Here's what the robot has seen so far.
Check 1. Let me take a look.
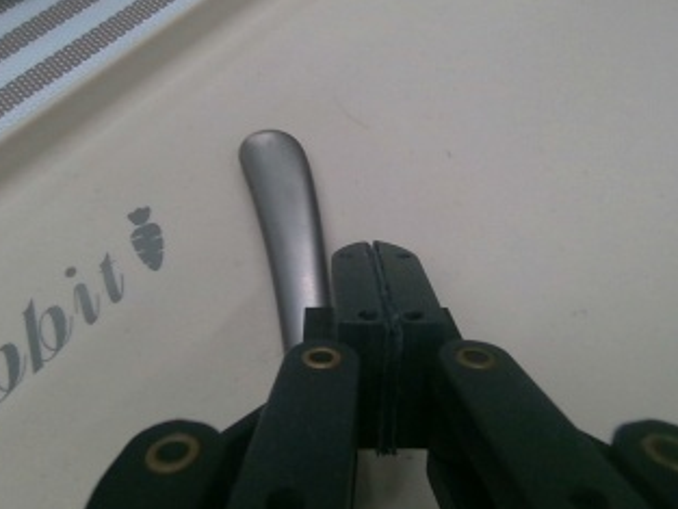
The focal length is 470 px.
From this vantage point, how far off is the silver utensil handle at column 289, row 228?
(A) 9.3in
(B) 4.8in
(B)
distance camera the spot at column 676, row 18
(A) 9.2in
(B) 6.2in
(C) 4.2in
(B)
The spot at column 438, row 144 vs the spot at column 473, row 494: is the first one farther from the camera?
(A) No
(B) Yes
(B)
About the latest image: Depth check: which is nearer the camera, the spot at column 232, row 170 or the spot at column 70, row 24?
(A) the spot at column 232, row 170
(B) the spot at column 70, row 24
(A)
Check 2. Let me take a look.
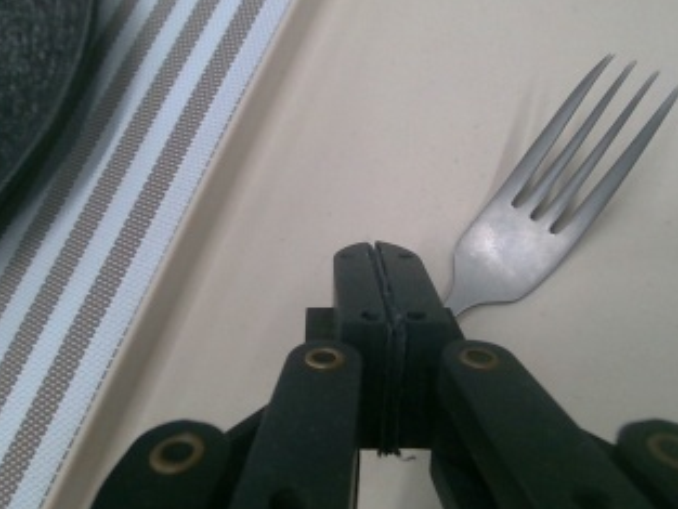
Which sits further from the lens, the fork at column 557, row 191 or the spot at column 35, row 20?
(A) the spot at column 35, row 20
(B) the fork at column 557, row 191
(A)
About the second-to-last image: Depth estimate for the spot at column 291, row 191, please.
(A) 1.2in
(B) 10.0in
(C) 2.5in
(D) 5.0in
(D)
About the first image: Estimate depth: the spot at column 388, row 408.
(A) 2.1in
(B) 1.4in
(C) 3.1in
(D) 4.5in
(C)
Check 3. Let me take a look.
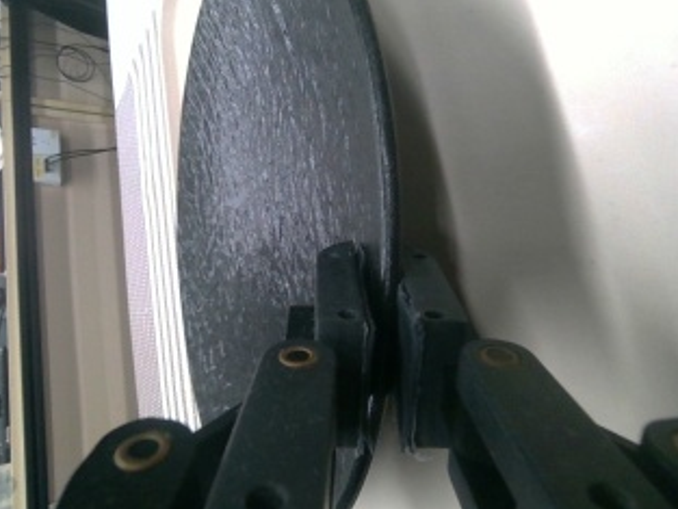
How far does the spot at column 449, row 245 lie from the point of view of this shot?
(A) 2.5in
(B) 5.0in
(B)
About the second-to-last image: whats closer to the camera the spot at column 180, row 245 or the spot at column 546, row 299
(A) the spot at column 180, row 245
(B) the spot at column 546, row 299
(B)
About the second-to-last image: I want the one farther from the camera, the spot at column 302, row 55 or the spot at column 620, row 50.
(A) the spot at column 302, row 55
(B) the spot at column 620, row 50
(A)
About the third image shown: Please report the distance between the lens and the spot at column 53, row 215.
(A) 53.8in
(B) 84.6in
(A)
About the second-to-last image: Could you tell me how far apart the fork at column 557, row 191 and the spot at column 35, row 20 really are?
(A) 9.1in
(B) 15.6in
(A)
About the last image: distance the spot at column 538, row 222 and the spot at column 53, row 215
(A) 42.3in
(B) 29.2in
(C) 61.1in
(C)
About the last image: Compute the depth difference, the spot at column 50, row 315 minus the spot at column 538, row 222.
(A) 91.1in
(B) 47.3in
(B)
